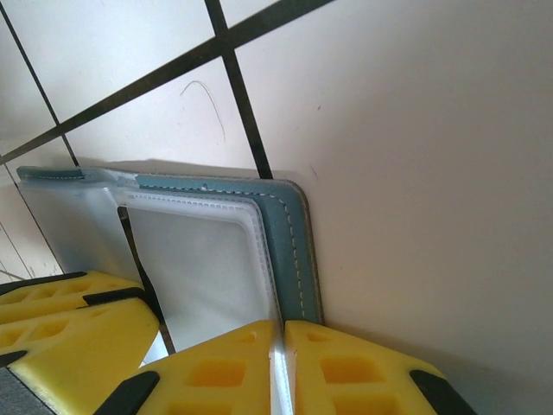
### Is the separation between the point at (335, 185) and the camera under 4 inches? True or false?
true

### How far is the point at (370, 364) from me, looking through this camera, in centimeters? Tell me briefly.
The distance from the camera to the point at (370, 364) is 6.9 centimeters.

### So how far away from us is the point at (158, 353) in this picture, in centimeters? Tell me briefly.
In camera coordinates, the point at (158, 353) has a depth of 15.0 centimeters.

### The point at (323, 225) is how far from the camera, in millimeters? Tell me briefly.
The point at (323, 225) appears at a camera distance of 74 millimeters.

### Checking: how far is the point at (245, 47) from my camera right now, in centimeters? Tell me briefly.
From where the picture was taken, the point at (245, 47) is about 6.7 centimeters away.

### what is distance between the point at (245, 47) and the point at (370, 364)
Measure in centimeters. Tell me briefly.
The distance separating the point at (245, 47) and the point at (370, 364) is roughly 6.9 centimeters.

